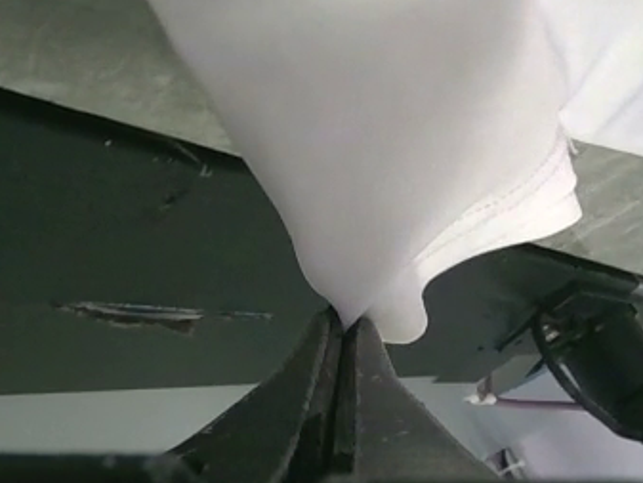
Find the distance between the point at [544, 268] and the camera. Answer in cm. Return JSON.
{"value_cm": 41.2}
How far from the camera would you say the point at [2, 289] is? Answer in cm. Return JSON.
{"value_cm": 22.4}
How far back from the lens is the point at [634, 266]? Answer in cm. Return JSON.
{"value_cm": 49.7}
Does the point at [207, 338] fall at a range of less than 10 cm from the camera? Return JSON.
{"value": false}
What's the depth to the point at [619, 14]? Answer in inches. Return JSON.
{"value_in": 9.8}
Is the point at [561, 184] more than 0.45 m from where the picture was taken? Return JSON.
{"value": false}
